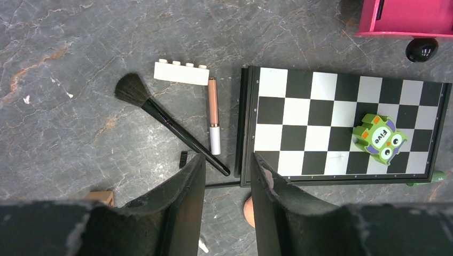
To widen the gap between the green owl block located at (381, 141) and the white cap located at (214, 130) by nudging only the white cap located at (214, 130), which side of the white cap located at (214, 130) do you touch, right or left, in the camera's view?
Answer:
Right
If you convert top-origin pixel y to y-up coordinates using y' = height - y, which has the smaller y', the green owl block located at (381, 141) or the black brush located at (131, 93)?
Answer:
The green owl block
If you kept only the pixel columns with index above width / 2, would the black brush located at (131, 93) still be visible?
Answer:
No
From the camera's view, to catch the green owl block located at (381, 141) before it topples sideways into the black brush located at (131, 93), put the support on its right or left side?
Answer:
Left
